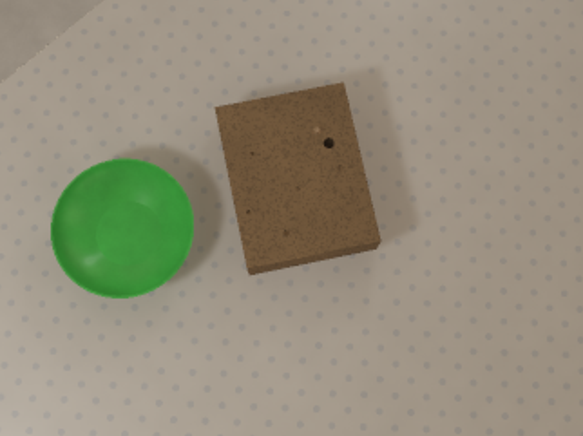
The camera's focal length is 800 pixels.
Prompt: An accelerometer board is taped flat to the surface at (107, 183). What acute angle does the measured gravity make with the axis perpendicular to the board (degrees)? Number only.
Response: 38

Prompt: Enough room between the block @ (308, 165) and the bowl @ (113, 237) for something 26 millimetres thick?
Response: yes

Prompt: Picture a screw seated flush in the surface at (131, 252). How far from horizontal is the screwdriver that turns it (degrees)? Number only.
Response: 90

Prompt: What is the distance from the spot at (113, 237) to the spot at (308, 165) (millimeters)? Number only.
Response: 241

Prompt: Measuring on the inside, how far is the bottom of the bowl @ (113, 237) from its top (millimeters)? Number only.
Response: 35

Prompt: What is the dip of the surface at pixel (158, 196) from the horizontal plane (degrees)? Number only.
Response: 34

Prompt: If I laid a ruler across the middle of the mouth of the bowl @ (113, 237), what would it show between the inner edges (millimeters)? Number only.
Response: 154

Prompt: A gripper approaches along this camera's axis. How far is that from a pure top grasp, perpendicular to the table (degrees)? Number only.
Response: 12

